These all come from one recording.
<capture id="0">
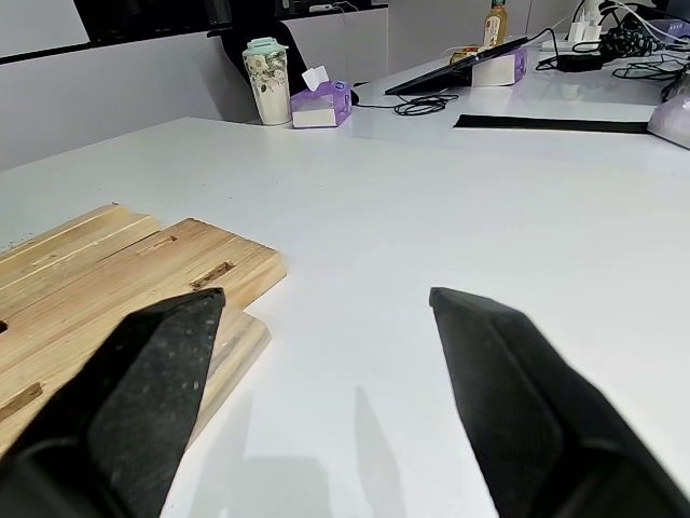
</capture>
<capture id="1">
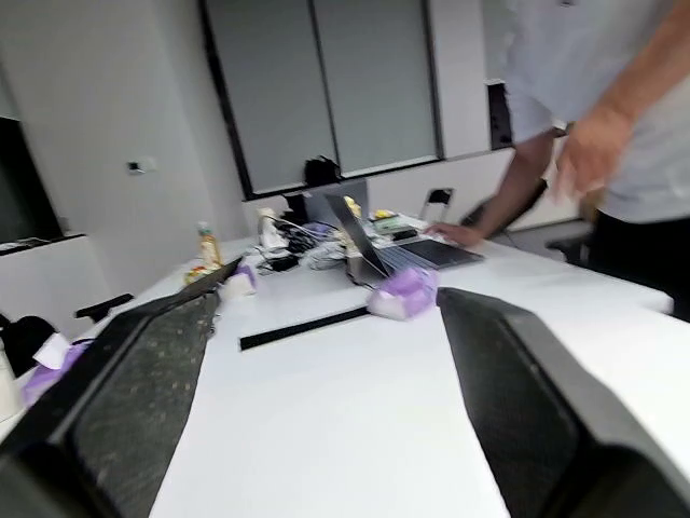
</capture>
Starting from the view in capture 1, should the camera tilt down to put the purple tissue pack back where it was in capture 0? Yes
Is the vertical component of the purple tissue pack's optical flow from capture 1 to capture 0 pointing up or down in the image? Up
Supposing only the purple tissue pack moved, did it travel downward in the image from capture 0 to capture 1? Yes
